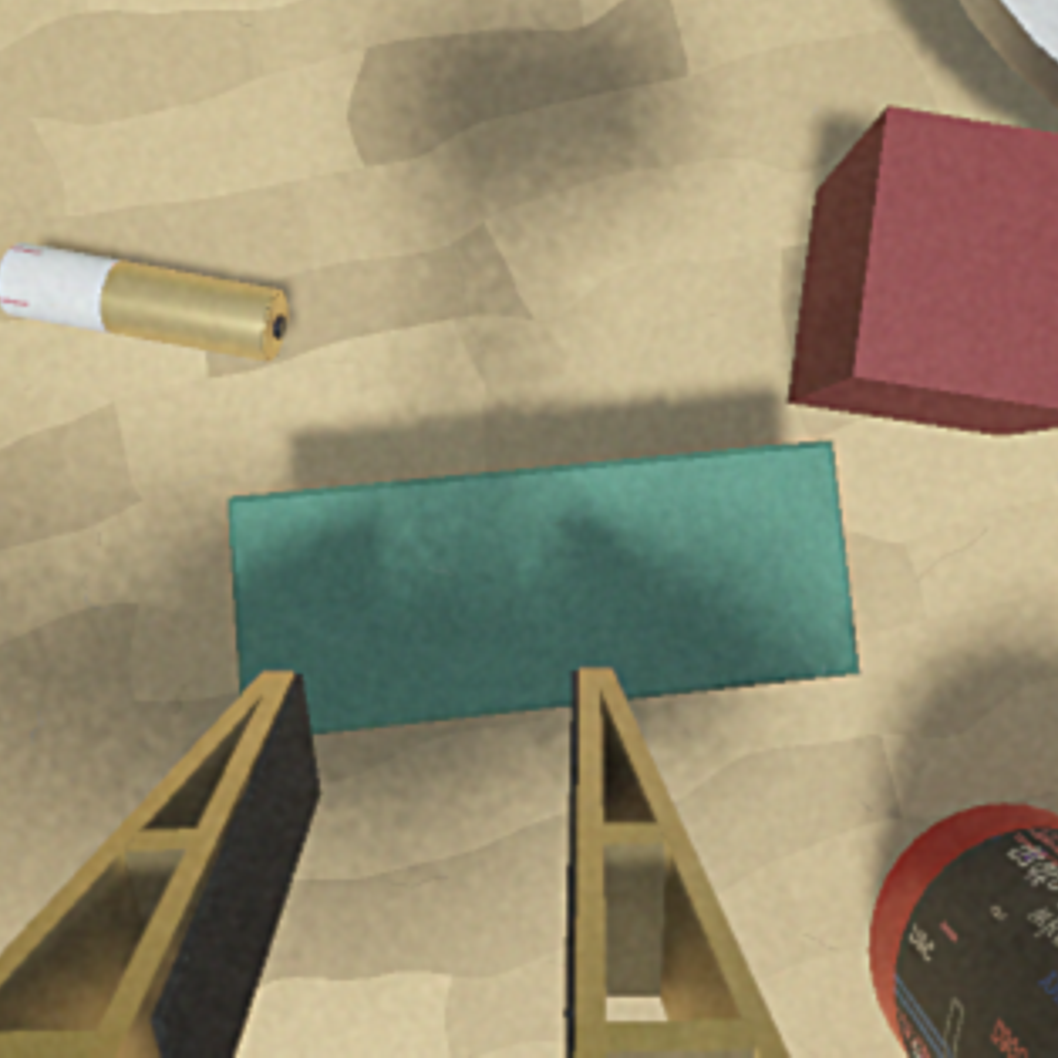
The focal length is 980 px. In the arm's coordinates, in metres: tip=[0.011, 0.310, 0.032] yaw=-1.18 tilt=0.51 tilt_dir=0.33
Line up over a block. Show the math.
Block: pixel (547, 584)
Spot straight below the gripper: (475, 664)
Offset right in the image: about 0.012 m
Offset up in the image: about 0.013 m
Image right, in the arm's axes = (cos(yaw), sin(yaw)) = (cos(-1.18), sin(-1.18)) = (0.381, -0.925)
Image up, in the arm's axes = (-sin(yaw), cos(yaw)) = (0.925, 0.381)
Move = offset right * image right + offset up * image up = 0.012 * (0.381, -0.925) + 0.013 * (0.925, 0.381) = (0.017, -0.006) m
Goal = tip + move = (0.011, 0.310) + (0.017, -0.006) = (0.028, 0.304) m
Distance to move = sqrt(0.017^2 + (-0.006)^2) = 0.018 m
Lined up to begin with (within 0.02 m)? 0.018 < 0.02, so yes
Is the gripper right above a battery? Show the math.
Battery: pixel (143, 301)
Spot straight below the gripper: (475, 664)
Offset right in the image: about -0.064 m
Offset up in the image: about 0.063 m
Image right, in the arm's axes = (cos(yaw), sin(yaw)) = (cos(-1.18), sin(-1.18)) = (0.381, -0.925)
Image up, in the arm's axes = (-sin(yaw), cos(yaw)) = (0.925, 0.381)
Move = offset right * image right + offset up * image up = -0.064 * (0.381, -0.925) + 0.063 * (0.925, 0.381) = (0.034, 0.083) m
Goal = tip + move = (0.011, 0.310) + (0.034, 0.083) = (0.045, 0.393) m
Distance to move = sqrt(0.034^2 + 0.083^2) = 0.090 m
Lined up (within 0.02 m)? 0.090 >= 0.02, so no
